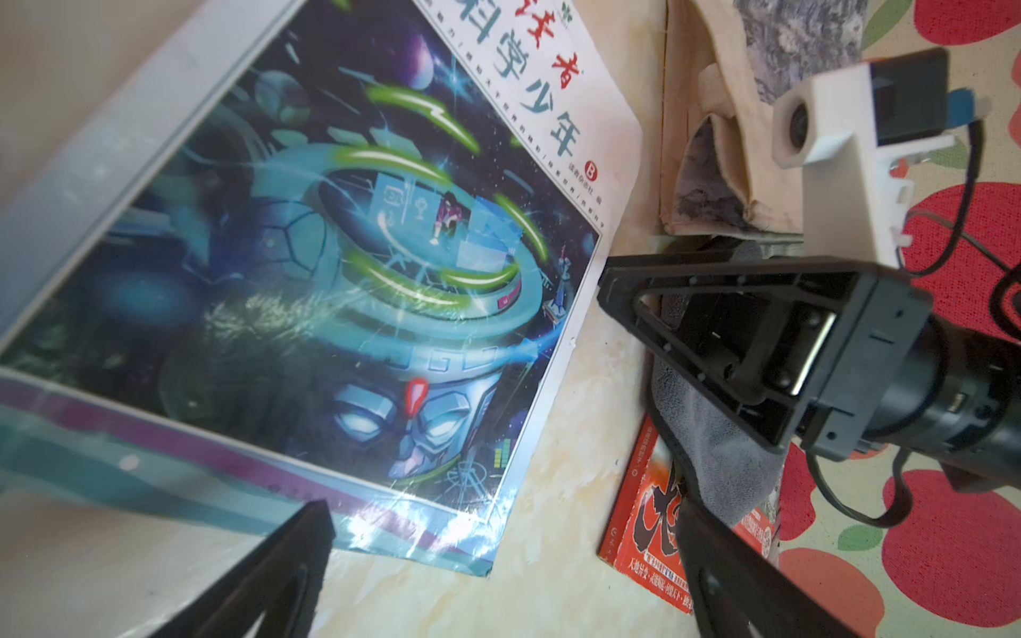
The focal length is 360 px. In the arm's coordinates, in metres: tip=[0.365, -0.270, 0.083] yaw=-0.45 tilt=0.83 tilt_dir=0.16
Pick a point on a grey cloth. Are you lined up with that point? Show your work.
Grey cloth: pixel (735, 468)
Going straight down, the gripper lands at: (396, 442)
Gap right in the picture ~ 0.306 m
Gap up in the picture ~ -0.089 m
Picture right, in the arm's axes = (cos(yaw), sin(yaw)) = (cos(-0.45), sin(-0.45)) = (0.900, -0.435)
Picture up, in the arm's axes = (-sin(yaw), cos(yaw)) = (0.435, 0.900)
Move = gap right * picture right + gap up * picture up = 0.306 * (0.900, -0.435) + (-0.089) * (0.435, 0.900) = (0.237, -0.213) m
New position = tip + move = (0.365, -0.270) + (0.237, -0.213) = (0.602, -0.483) m
Distance to move = sqrt(0.237**2 + (-0.213)**2) = 0.319 m
Lined up (within 0.02 m)? 0.319 >= 0.02, so no
